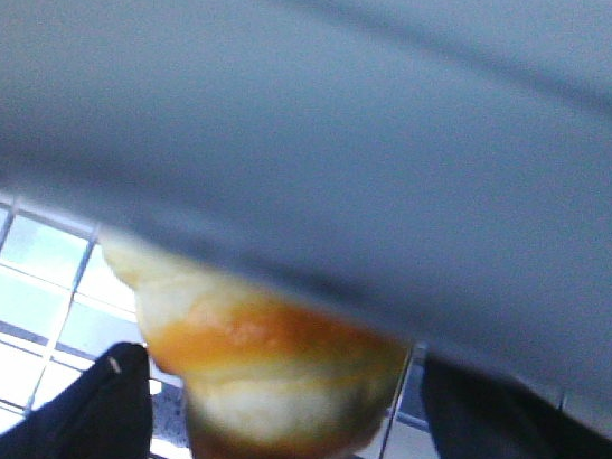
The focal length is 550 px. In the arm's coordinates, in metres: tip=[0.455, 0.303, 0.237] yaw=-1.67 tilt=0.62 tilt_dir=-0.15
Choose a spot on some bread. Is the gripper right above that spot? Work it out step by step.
Bread: pixel (291, 383)
Where the gripper would land: (288, 379)
Error right in the picture ≈ 0.000 m
Error up in the picture ≈ 0.000 m
Picture right, in the arm's axes = (cos(yaw), sin(yaw)) = (cos(-1.67), sin(-1.67)) = (-0.099, -0.995)
Picture up, in the arm's axes = (-sin(yaw), cos(yaw)) = (0.995, -0.099)
Move = error right × picture right + error up × picture up = 0.000 × (-0.099, -0.995) + 0.000 × (0.995, -0.099) = (0.000, 0.000) m
Target = tip + move = (0.455, 0.303) + (0.000, 0.000) = (0.455, 0.303) m
Length of the move = √(0.000² + 0.000²) = 0.000 m
Lined up (within 0.02 m)? 0.000 < 0.02, so yes
